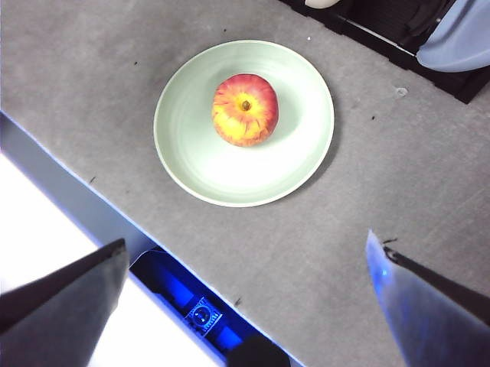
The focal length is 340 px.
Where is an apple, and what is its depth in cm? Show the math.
Position in the image: (246, 108)
Edges: (245, 74), (245, 146)
Apparent size = 146 - 74 = 72 px
True size ≈ 7.2 cm
Depth = focal length × true size / apparent size = 340 × 7.2 / 72 = 34.0 cm
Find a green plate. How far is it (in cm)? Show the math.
Position in the image: (223, 173)
Edges: (154, 123), (333, 123)
Apparent size = 333 - 154 = 179 px
True size ≈ 20.0 cm
Depth = focal length × true size / apparent size = 340 × 20.0 / 179 = 38.0 cm
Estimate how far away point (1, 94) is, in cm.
45.3
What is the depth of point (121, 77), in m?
0.44
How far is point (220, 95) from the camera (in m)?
0.34
